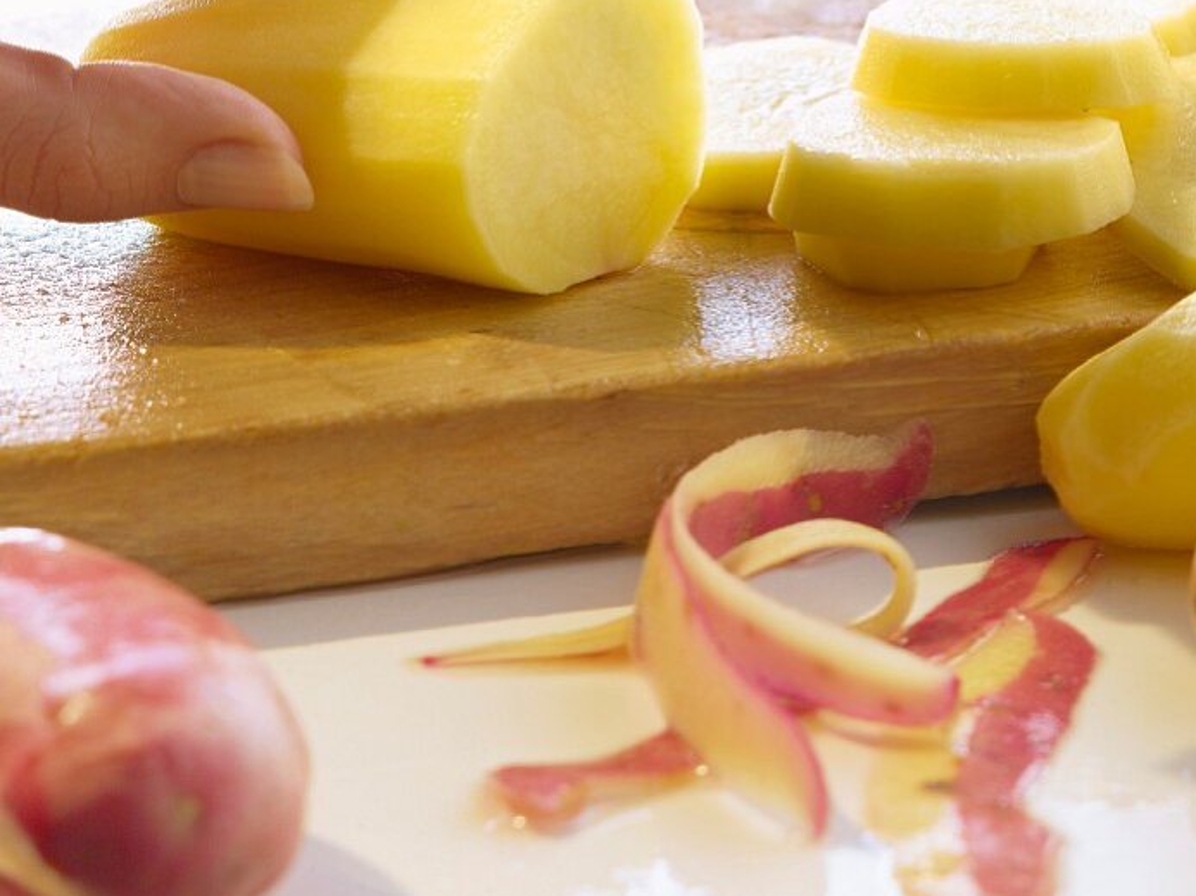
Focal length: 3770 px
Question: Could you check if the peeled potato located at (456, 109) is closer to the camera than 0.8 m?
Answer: yes

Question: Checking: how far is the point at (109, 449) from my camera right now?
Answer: approximately 0.419 m

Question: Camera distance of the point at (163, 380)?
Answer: approximately 0.433 m

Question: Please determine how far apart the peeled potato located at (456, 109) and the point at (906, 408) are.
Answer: approximately 0.063 m

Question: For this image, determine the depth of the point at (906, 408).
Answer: approximately 0.439 m

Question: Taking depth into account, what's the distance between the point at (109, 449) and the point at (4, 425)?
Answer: approximately 0.013 m

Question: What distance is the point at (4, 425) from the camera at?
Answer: approximately 0.422 m

